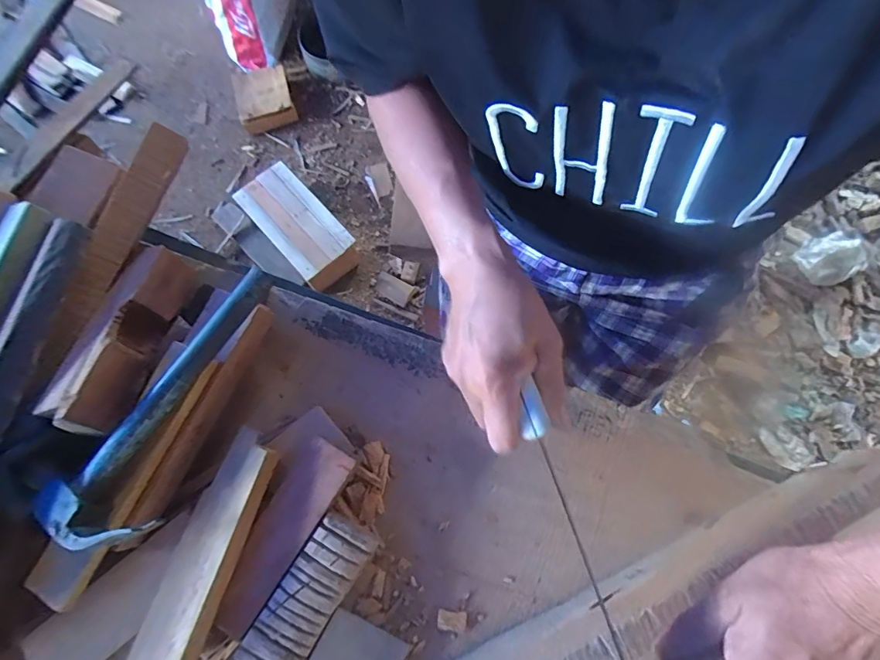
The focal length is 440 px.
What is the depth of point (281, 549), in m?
0.342
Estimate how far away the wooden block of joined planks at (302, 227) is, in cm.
111.5
